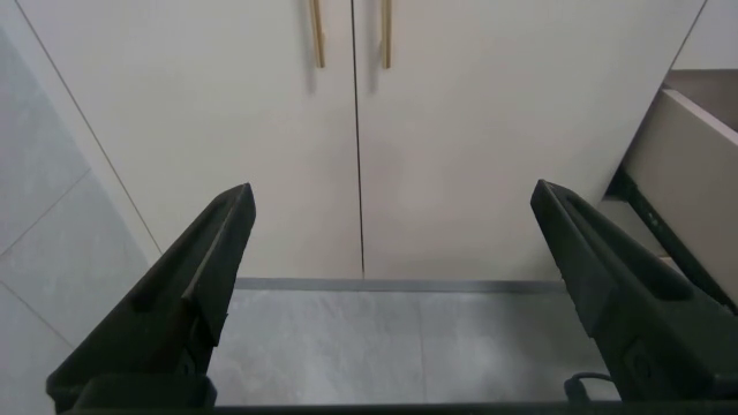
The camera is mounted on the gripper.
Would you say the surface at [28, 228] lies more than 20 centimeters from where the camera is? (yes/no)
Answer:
yes
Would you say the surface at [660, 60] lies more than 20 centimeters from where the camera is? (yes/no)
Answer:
yes
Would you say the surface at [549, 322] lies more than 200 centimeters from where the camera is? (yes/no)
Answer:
no
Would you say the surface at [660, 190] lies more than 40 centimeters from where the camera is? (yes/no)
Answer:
yes
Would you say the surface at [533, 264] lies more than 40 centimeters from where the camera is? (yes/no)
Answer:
yes
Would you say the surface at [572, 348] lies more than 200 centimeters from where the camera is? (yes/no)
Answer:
no
